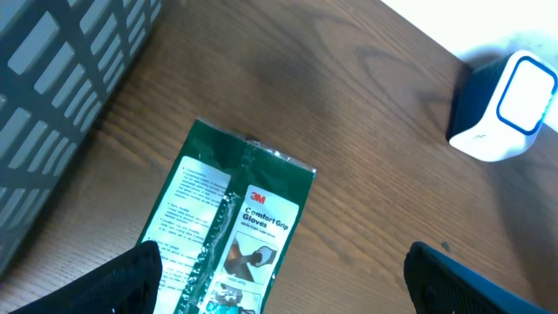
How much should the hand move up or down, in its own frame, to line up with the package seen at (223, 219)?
Go 3.8 inches down.
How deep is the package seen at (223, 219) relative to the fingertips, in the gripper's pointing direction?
5.6 inches forward.
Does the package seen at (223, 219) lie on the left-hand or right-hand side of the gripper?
From what I can see, left.
